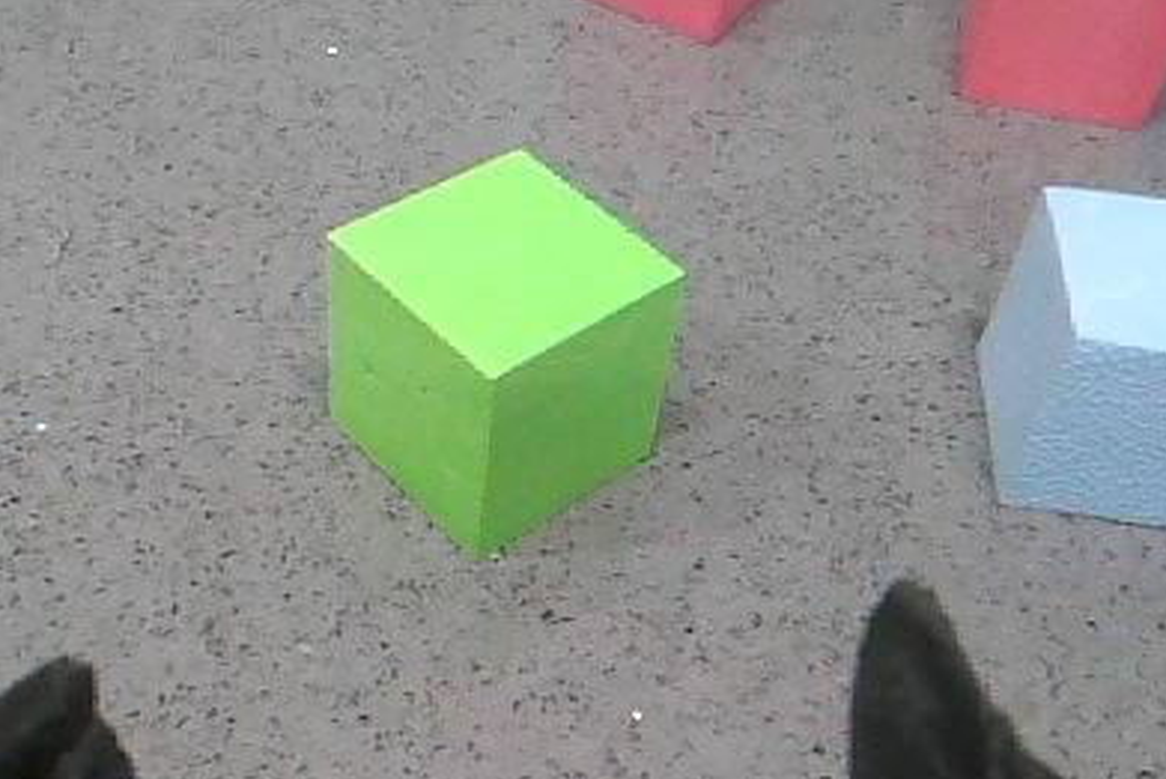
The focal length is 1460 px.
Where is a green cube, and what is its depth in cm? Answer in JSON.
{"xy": [505, 317], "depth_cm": 32.0}
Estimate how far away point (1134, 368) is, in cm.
34.0
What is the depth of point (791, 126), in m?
0.488
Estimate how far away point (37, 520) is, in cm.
35.0
